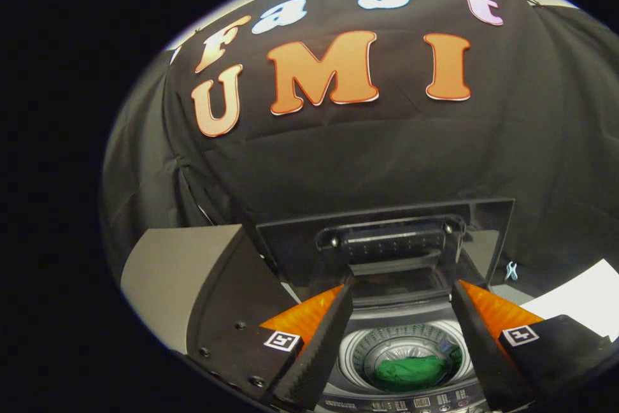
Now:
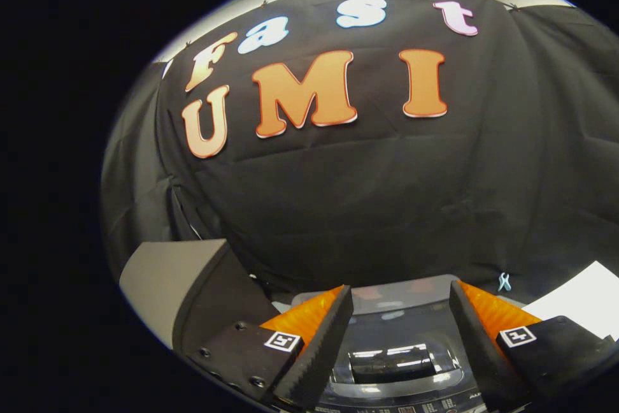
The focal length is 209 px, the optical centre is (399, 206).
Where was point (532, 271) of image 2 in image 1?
[540, 264]
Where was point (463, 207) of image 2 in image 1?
[480, 193]
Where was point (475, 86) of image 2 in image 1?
[499, 74]
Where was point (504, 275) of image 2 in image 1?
[512, 264]
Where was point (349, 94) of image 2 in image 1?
[371, 73]
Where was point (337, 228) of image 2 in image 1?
[351, 209]
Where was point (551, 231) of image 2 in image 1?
[563, 224]
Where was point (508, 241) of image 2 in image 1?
[520, 231]
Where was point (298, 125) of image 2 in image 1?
[316, 102]
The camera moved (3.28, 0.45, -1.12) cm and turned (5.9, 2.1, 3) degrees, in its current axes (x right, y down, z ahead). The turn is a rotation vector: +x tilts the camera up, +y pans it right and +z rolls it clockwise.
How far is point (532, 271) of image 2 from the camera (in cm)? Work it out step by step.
Same point in image 1: (540, 264)
Lens distortion: too large to triangulate
Depth: about 90.6 cm
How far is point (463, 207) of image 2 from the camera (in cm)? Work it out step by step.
Same point in image 1: (480, 193)
Lens distortion: small
With the camera's turn undone = (480, 193) rotated by (-5.9, -2.1, -3) degrees = (471, 211)
Shift in x = 471 - 463 = 8 px, too small to triangulate
Depth: about 85.0 cm
